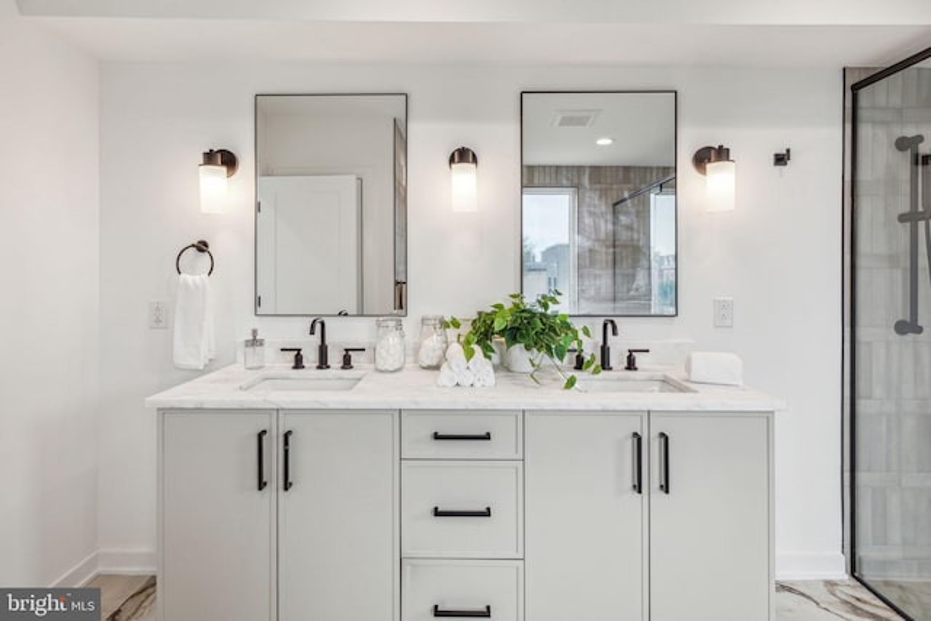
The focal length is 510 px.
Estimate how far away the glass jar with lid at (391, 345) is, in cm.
203.9
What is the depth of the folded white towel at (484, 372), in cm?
173.9
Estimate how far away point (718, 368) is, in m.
1.79
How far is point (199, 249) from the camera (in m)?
2.18
